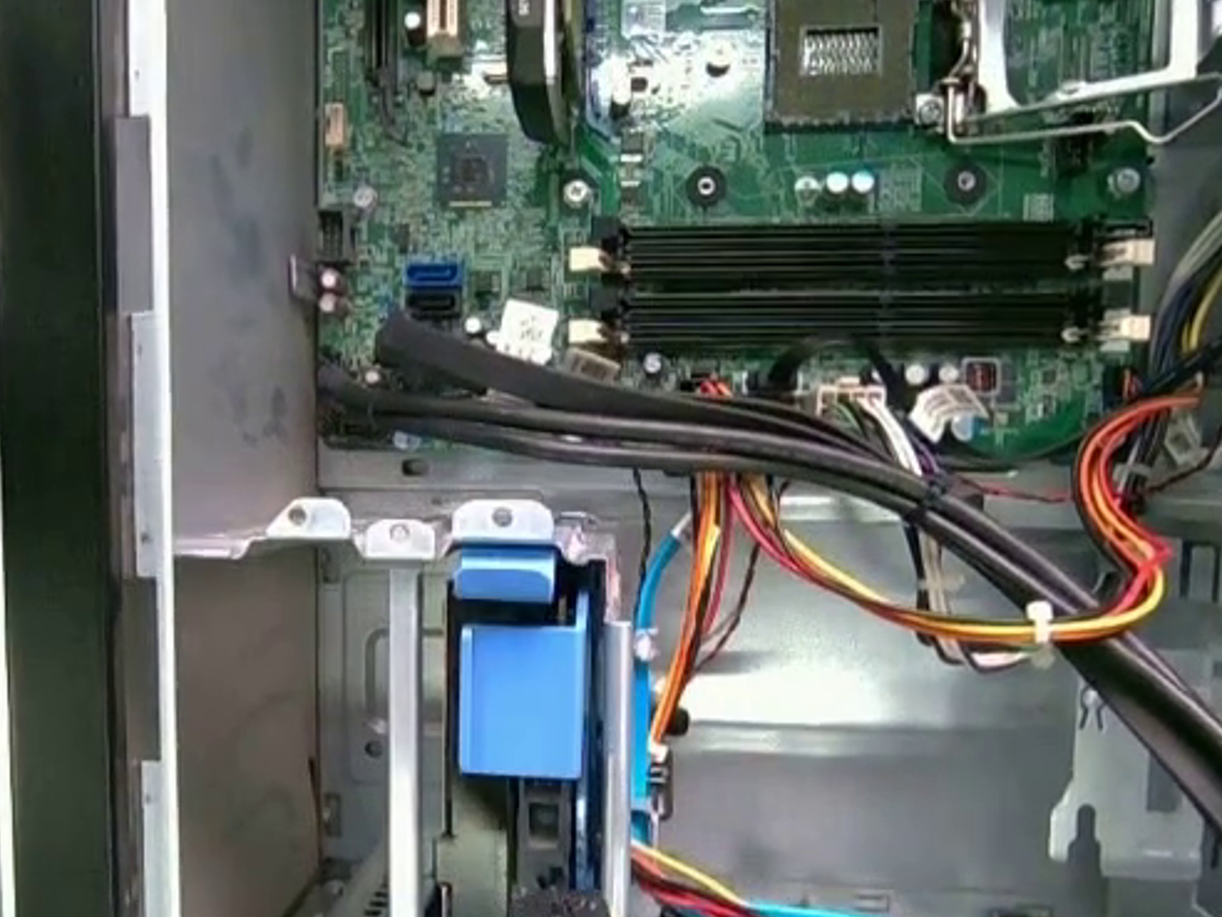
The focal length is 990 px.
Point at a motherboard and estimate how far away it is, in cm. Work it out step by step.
Position in the image: (642, 160)
Endpoints: (320, 186), (1149, 198)
Apparent span = sqrt((1149 - 320)^2 + (198 - 186)^2) = 829 px
Actual span: about 24.7 cm
Depth = focal length * actual span / apparent span = 990 * 24.7 / 829 = 29.5 cm
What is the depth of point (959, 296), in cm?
28.5
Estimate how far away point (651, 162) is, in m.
0.30
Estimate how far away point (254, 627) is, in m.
0.27
